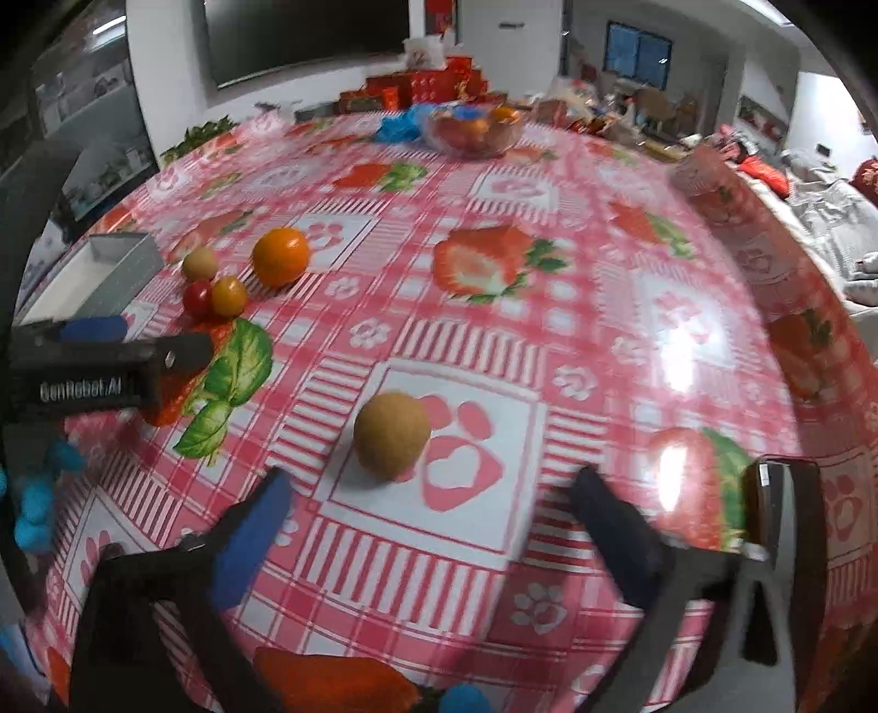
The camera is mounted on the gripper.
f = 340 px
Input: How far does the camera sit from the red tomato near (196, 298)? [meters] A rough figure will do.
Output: 0.16 meters
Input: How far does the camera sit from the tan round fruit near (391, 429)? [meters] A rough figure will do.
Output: 0.10 meters
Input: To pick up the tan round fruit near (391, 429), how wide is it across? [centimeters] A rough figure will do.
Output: 2 centimeters
